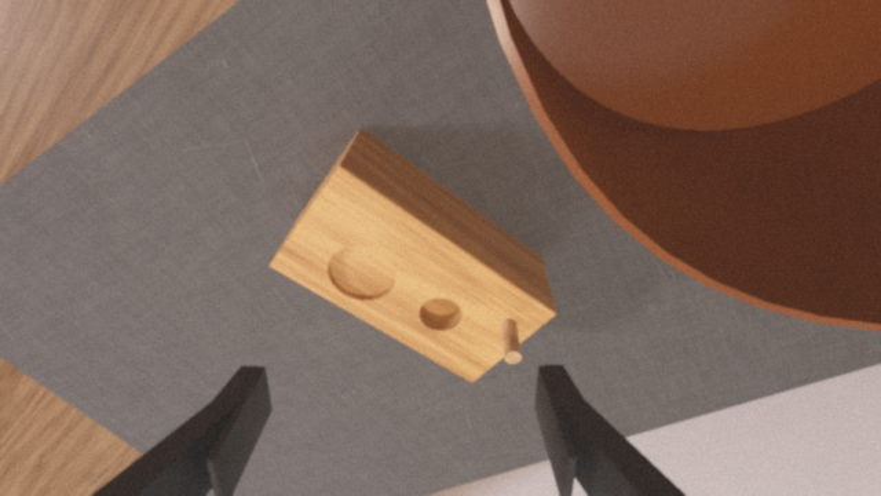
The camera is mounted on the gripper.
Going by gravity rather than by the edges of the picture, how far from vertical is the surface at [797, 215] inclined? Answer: ~2°
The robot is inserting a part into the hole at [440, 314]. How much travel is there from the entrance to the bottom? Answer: ~11 mm
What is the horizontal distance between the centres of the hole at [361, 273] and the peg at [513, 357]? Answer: ~69 mm
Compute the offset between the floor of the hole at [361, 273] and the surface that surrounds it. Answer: ~4 mm
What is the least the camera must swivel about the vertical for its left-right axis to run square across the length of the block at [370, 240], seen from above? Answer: ~56°
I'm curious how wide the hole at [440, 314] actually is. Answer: ~19 mm
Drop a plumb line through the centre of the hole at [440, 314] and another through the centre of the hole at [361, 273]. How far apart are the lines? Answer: ~39 mm
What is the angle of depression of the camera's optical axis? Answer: ~57°
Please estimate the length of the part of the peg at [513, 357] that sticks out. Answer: ~20 mm
